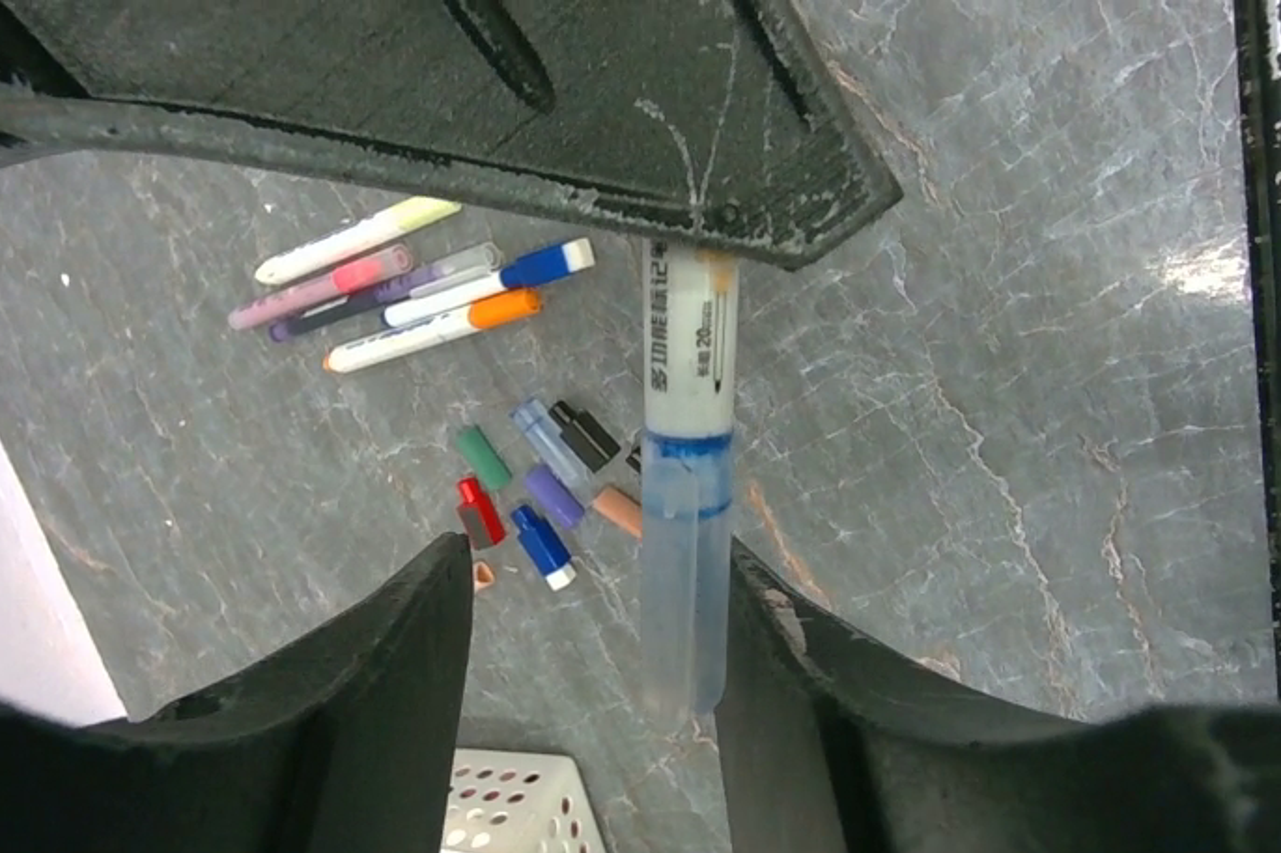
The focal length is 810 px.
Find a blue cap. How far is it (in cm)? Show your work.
Location: (540, 542)
Edges: (517, 507), (568, 583)
Size in pixels = sqrt((568 - 517)**2 + (583 - 507)**2) = 92 px
Real size ~ 4.2 cm
Distance from the camera = focal length * real size / size in pixels = 810 * 4.2 / 92 = 37.0 cm
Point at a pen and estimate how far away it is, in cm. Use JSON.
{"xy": [689, 279], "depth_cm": 9.0}
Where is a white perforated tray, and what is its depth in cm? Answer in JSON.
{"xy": [520, 812], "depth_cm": 38.4}
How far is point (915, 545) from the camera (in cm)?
30.6
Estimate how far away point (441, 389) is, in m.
0.379
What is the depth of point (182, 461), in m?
0.484
